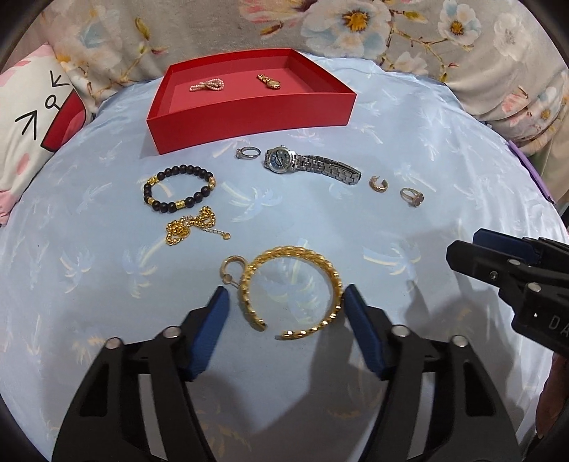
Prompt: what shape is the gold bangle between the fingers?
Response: round, with a gap in it

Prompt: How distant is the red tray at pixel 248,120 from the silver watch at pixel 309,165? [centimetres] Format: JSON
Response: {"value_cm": 8.8}

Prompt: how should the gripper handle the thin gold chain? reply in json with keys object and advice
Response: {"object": "thin gold chain", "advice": "pinch it gently and lift slowly so it doesn't tangle or snap"}

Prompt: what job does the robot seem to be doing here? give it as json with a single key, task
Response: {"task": "picking up jewelry from the table, probably to put it in the red box"}

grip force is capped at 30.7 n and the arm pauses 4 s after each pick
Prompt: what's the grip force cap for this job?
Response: 30.7 n

